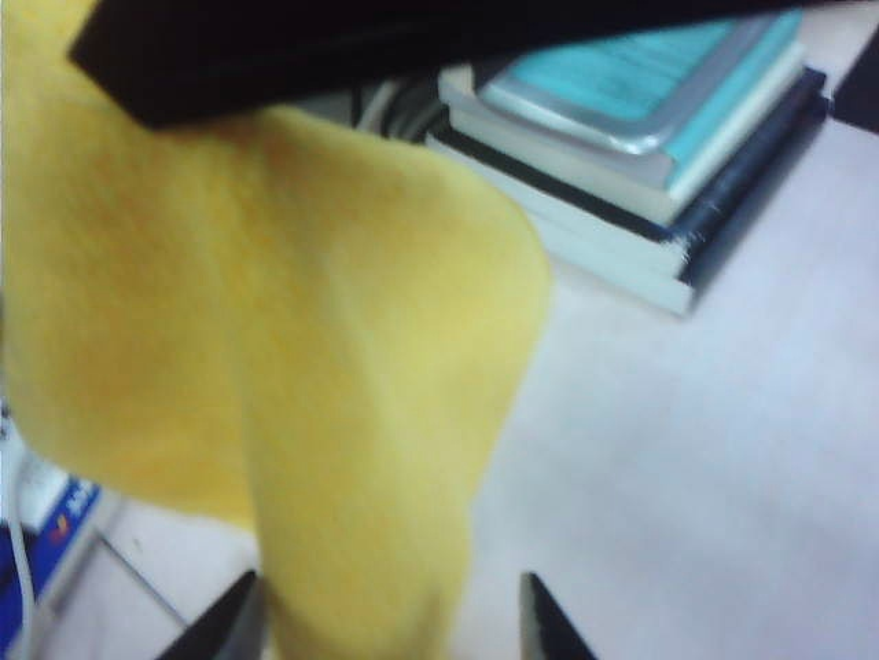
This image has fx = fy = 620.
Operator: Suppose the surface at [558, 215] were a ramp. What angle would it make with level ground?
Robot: 87 deg
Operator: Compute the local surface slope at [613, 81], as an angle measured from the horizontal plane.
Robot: 1 deg
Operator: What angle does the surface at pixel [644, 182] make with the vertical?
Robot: 1 deg
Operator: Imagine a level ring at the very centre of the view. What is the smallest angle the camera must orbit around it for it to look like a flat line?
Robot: 50 deg
